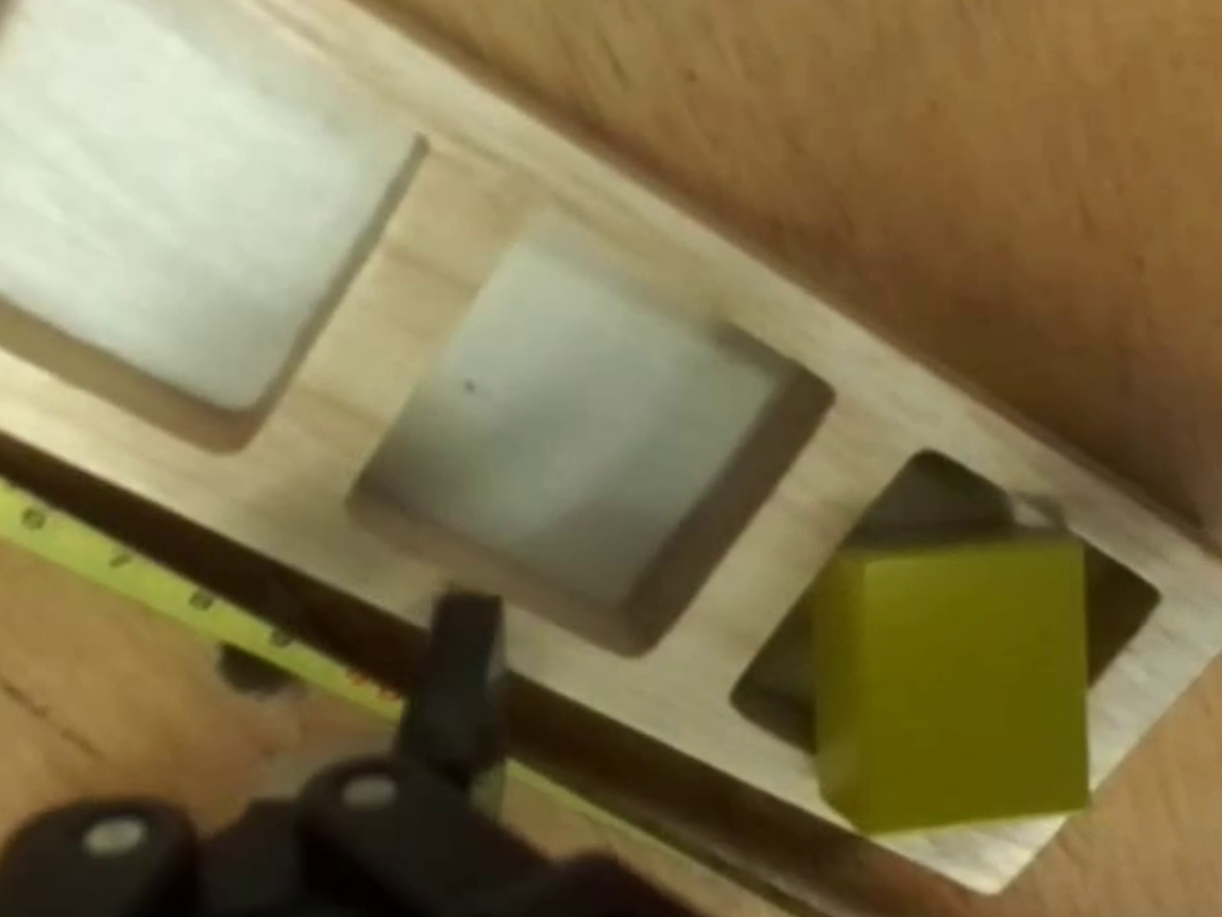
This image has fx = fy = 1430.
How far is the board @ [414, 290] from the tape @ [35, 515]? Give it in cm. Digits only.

5.0

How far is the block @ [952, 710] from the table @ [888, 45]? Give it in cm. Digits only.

7.2

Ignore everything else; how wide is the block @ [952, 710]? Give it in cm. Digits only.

3.0

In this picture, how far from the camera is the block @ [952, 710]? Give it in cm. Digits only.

15.8

